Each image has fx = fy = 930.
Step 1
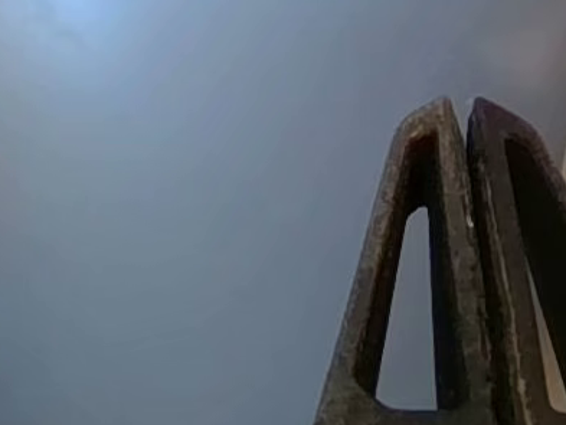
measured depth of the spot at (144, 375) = 830 millimetres
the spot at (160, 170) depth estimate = 680 millimetres
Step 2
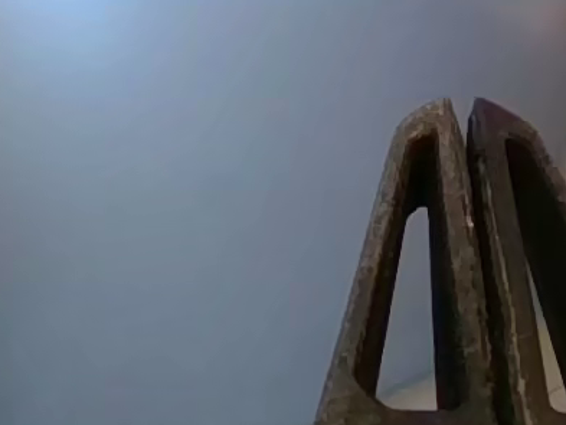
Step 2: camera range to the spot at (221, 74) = 640 millimetres
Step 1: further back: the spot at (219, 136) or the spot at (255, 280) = the spot at (255, 280)
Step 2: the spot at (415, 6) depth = 670 millimetres
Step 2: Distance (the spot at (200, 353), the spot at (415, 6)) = 362 millimetres
